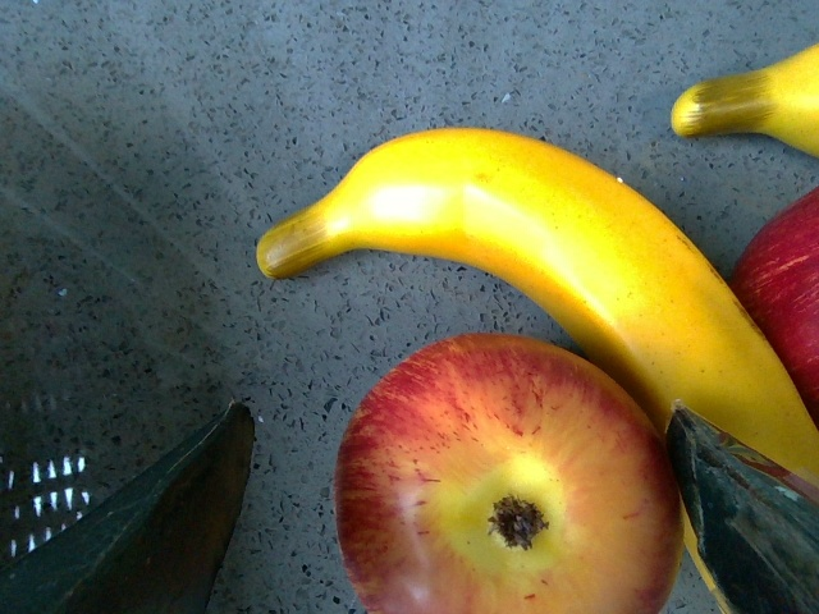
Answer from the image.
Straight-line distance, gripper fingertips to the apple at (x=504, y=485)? That's about 1.9 cm.
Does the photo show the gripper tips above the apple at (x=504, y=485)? Yes.
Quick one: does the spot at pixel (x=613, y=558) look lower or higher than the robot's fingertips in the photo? In the photo, the spot at pixel (x=613, y=558) appears lower than the robot's fingertips.
